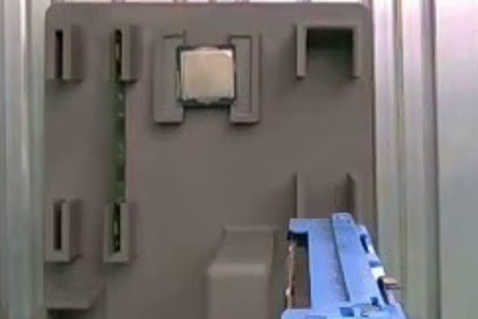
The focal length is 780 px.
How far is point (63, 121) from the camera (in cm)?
49.1
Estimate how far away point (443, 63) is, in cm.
50.1
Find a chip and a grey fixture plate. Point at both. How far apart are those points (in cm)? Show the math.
Chip: pixel (207, 75), depth ≈ 47.9 cm
Grey fixture plate: pixel (207, 180), depth ≈ 48.9 cm
Offset in the image plane ≈ 6.5 cm
Depth offset = 48.9 − 47.9 = 1.0 cm
Distance = √(offset in the image plane² + depth offset²) = √(6.5² + 1.0²) = 6.6 cm
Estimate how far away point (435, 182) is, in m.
0.500
